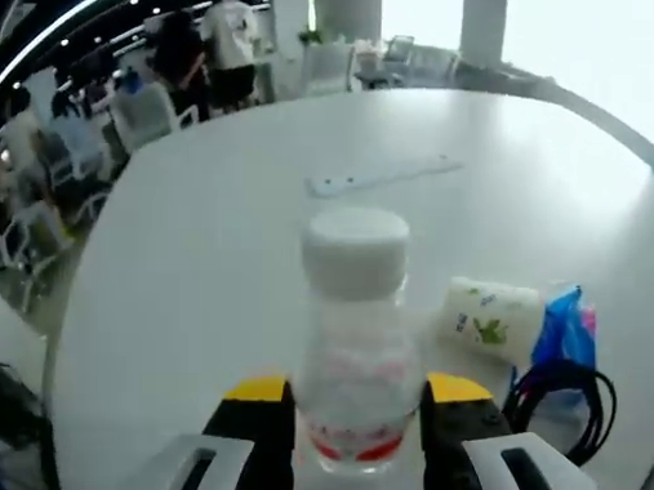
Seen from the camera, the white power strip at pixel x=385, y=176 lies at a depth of 42.1 centimetres.
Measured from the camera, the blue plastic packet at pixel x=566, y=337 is 17.0 centimetres away.
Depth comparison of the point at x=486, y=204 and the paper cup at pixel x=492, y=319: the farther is the point at x=486, y=204.
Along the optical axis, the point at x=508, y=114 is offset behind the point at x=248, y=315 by 50.5 centimetres.
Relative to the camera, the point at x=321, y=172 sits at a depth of 44.2 centimetres.
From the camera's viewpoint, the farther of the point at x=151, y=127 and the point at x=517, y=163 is the point at x=151, y=127.
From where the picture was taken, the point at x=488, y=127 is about 62.2 centimetres away.
